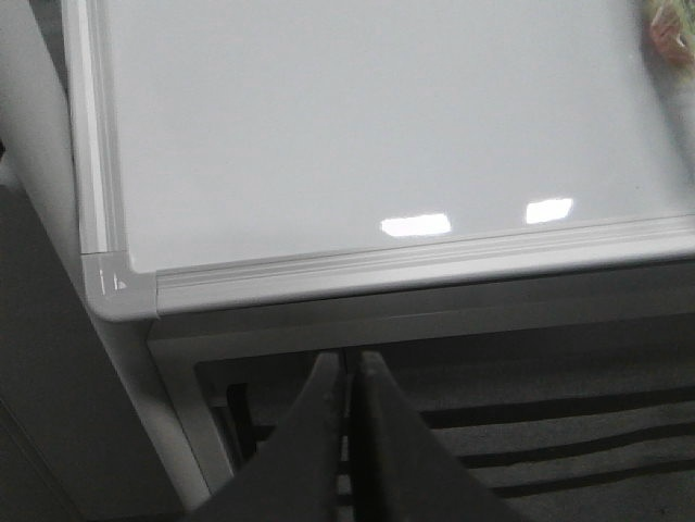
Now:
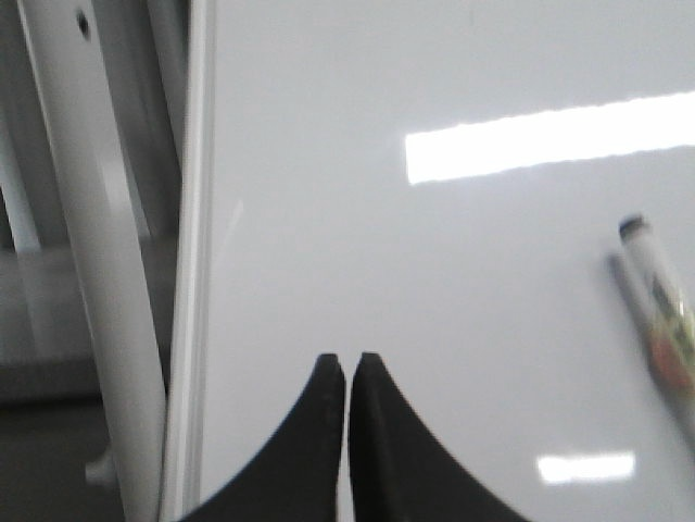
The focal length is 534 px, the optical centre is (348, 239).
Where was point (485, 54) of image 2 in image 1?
out of view
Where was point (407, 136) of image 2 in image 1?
out of view
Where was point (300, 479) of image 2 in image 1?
on the gripper
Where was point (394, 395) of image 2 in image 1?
on the gripper
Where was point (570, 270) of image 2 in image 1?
out of view
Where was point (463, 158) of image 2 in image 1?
out of view
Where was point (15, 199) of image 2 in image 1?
out of view
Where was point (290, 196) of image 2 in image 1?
out of view
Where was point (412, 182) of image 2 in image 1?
out of view
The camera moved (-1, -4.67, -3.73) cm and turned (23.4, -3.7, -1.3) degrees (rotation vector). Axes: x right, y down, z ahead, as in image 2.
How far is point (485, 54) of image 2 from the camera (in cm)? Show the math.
Match in image 1: out of view, so can't triangulate
Depth by eye ≈ 34.9 cm
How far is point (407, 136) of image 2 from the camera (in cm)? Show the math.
Match in image 1: out of view, so can't triangulate
Depth by eye ≈ 33.4 cm
